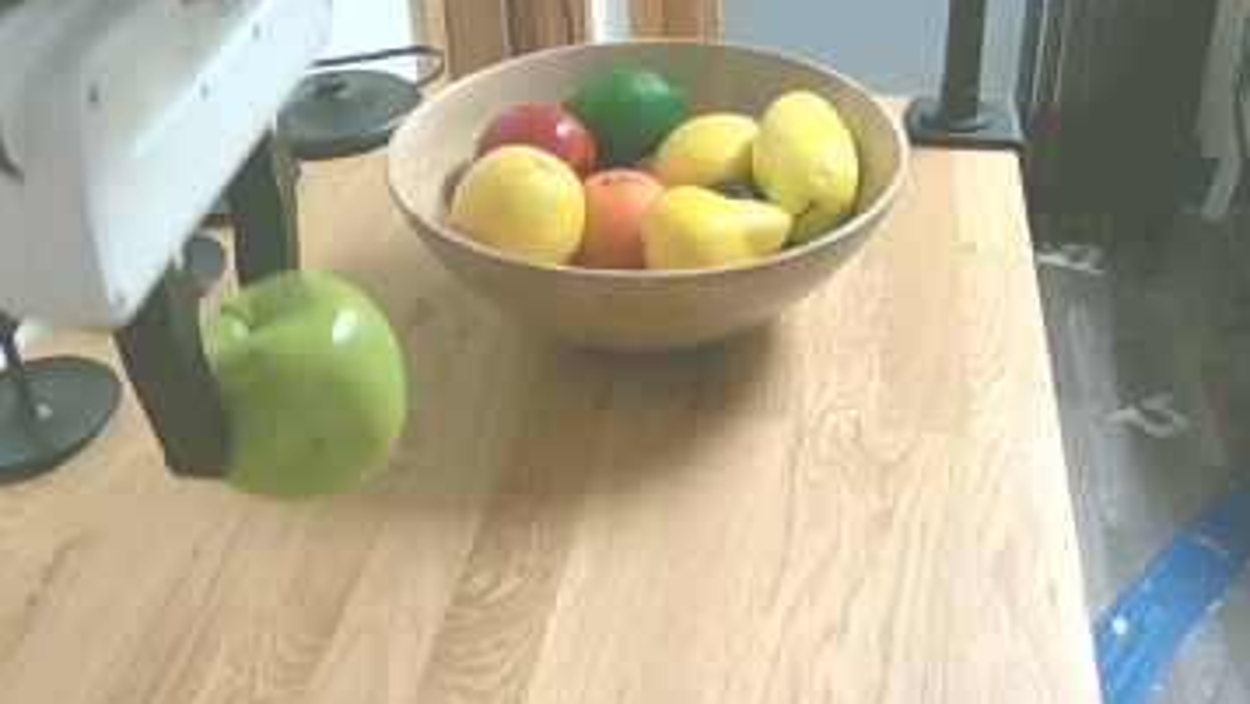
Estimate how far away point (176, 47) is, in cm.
39.1
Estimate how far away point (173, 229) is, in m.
0.390
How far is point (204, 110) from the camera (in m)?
0.406
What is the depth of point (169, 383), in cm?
43.7
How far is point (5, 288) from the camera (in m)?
0.354
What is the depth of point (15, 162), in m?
0.337
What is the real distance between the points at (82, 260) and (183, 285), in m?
0.070
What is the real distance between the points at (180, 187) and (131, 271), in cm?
3.6
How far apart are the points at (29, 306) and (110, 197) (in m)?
0.037
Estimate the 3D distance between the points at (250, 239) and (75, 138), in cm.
16.5
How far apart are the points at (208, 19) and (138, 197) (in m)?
0.070
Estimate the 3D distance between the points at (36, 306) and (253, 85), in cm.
11.3
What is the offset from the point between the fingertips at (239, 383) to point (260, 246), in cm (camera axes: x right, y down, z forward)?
0.6, -4.9, 0.6
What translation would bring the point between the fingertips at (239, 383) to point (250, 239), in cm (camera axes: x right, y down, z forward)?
0.3, -5.1, 0.5
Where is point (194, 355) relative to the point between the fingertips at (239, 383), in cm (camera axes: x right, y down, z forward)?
0.1, -1.7, -6.6
